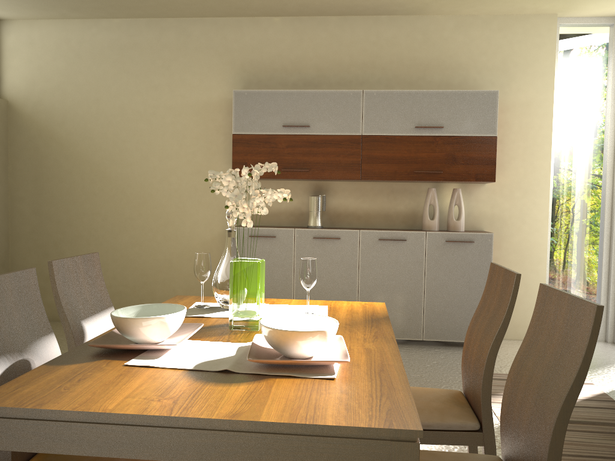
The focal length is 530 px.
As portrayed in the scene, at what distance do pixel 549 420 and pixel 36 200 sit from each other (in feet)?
17.2

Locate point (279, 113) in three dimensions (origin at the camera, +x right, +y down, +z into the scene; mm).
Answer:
(-248, -1037, 4729)

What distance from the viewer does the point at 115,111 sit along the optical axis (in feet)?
17.1

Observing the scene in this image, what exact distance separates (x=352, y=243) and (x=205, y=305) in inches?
102

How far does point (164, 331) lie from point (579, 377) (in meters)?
1.15

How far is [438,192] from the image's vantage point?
4.98m

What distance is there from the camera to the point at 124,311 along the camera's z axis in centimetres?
174

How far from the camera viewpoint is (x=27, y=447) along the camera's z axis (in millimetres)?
1177

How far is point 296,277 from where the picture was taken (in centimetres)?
479

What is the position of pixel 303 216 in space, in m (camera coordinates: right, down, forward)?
(-0.04, -0.13, 5.10)

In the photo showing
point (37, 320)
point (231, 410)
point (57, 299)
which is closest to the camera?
point (231, 410)

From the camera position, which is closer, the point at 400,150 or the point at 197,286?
the point at 400,150

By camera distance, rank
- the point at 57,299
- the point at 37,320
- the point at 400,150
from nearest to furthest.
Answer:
the point at 37,320 < the point at 57,299 < the point at 400,150

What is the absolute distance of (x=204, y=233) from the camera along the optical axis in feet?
17.0

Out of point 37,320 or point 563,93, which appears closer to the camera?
point 37,320

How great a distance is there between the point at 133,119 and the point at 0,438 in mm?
4422

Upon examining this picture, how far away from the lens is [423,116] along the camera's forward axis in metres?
4.62

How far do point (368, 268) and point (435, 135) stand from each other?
129cm

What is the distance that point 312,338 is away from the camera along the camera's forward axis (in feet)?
4.79

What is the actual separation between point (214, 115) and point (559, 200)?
11.0ft

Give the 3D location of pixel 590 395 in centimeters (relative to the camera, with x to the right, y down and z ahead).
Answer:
(188, 110, 354)

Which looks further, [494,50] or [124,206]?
[124,206]

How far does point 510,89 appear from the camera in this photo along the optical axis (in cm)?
487
